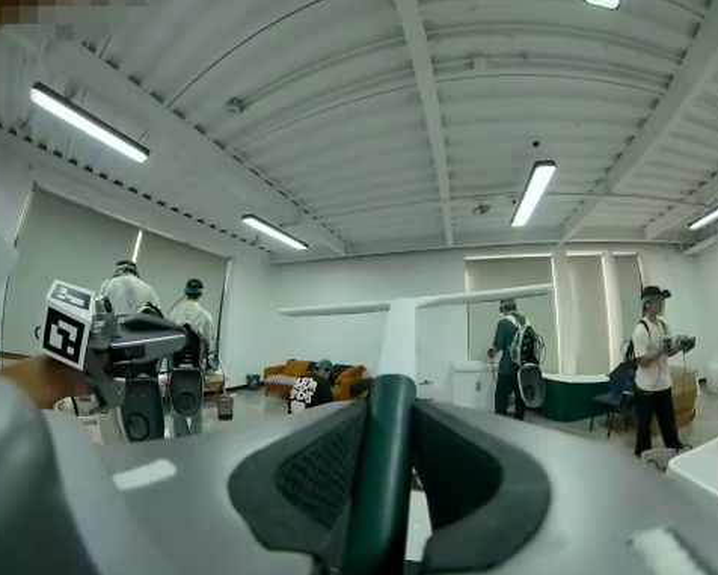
Query: Checking: how far is pixel (497, 341) from my camera right now (centimetres)? Leave out the unit.
Result: 235
Query: Is pixel (469, 91) at less than 200 centimeters from the camera?
Result: Yes
Query: How much distance separates the camera from pixel (557, 334) (centimetres)? Leave out the unit.
Result: 282
Query: What's the distance to pixel (570, 110) from the camera position (centimetres)? Leave out the unit.
Result: 100
Query: Which is closer to where the photo was taken from, pixel (398, 387) or pixel (398, 124)?
Result: pixel (398, 387)
Query: Estimate the camera's range to pixel (246, 240). I need it in centimetres. Leave out the unit.
Result: 423
